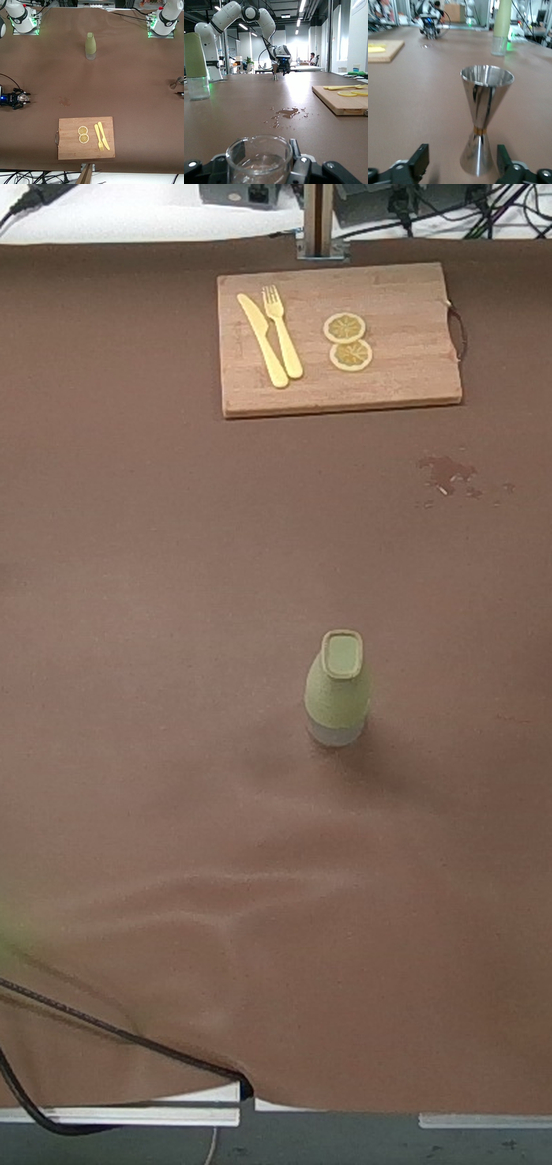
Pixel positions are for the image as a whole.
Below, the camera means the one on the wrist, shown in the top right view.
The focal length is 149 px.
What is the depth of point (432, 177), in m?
0.162
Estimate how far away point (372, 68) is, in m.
0.446
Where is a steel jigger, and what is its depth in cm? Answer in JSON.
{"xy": [484, 114], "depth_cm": 14.0}
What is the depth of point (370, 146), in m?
0.193
